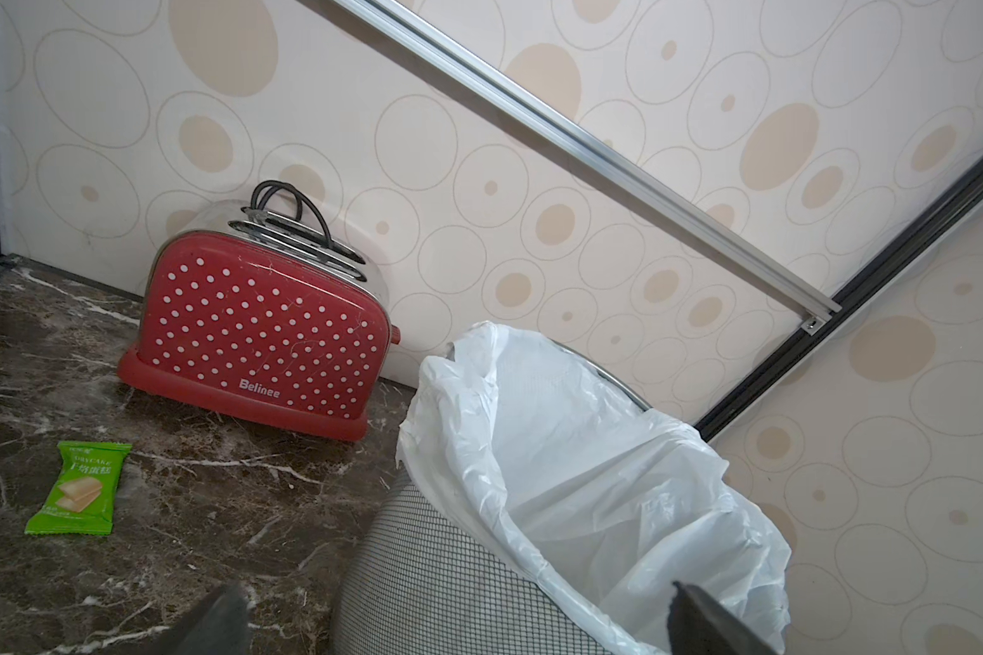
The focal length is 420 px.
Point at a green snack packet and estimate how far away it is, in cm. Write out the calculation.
Location: (78, 511)
Edge pixels: (67, 532), (89, 442)
Apparent size = sqrt((89 - 67)^2 + (532 - 442)^2) = 93 px
Actual size ≈ 7.7 cm
Depth = focal length * actual size / apparent size = 420 * 7.7 / 93 = 34.8 cm
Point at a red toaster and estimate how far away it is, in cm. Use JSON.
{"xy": [268, 331], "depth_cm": 45.6}
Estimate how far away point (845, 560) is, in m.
0.665
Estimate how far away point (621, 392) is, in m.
0.400
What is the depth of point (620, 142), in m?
0.565
